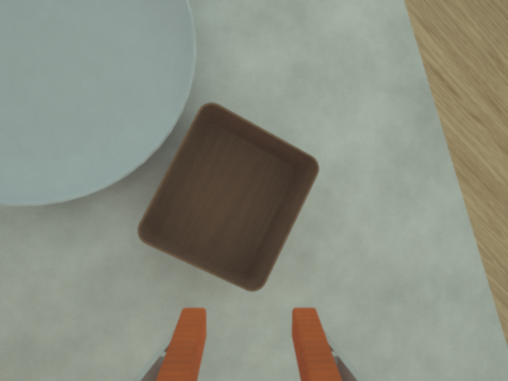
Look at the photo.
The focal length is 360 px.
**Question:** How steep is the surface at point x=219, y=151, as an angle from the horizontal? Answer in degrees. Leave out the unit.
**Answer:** 0

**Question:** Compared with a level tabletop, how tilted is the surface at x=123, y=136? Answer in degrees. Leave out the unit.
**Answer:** 25

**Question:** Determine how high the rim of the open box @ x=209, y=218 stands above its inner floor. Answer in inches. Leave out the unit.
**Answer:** 2.1

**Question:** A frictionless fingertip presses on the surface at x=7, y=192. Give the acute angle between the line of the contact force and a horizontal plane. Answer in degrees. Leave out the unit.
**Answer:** 44

